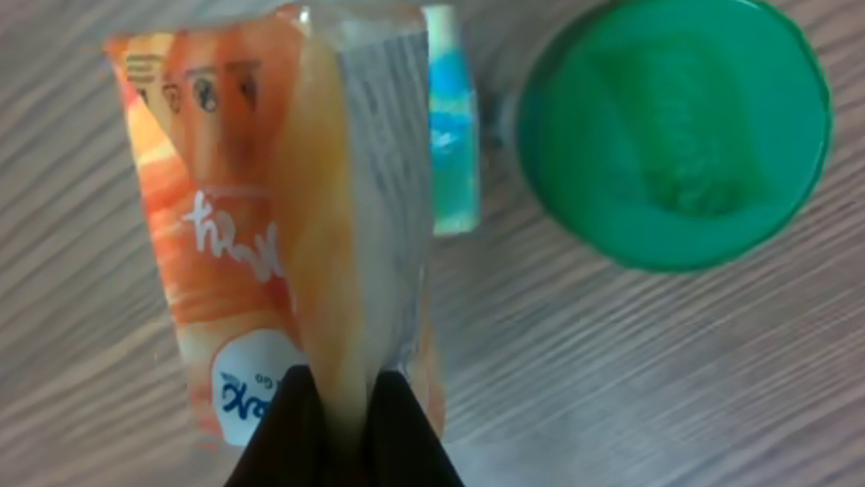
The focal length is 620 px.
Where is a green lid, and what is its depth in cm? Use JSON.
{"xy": [677, 119], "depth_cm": 13.7}
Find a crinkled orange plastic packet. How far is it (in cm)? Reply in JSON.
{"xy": [337, 106], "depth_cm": 7.9}
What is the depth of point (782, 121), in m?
0.135
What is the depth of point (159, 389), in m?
0.243
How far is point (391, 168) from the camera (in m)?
0.091
